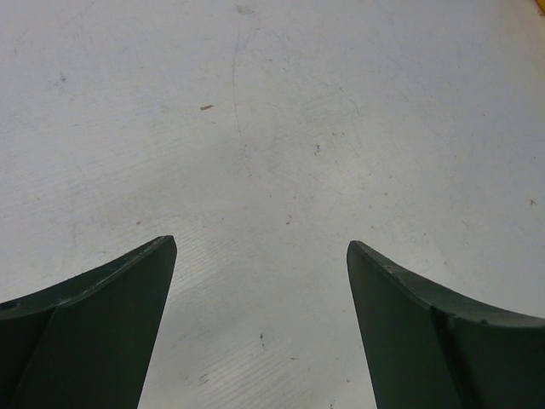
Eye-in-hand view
A string stretched from the pale tabletop at x=281, y=128 to the surface at x=431, y=295 would measure 26.1 centimeters.
Along the viewing axis, the surface at x=361, y=65 lies beyond the pale tabletop at x=281, y=128 by 4.9 centimeters.
Taking depth into account, the surface at x=403, y=31 and the surface at x=392, y=48 are 3.4 centimeters apart.
When the surface at x=462, y=65 and the surface at x=431, y=295 are compared by distance to the camera, the closer is the surface at x=431, y=295.
As far as I can tell, the surface at x=403, y=31 is 40.5 centimeters from the camera.
The surface at x=392, y=48 and the surface at x=123, y=26 differ in depth, and the closer of them is the surface at x=123, y=26.
The surface at x=462, y=65 lies at a distance from the surface at x=361, y=65 of about 14.6 centimeters.
In camera coordinates, the surface at x=493, y=113 has a depth of 40.2 centimeters.
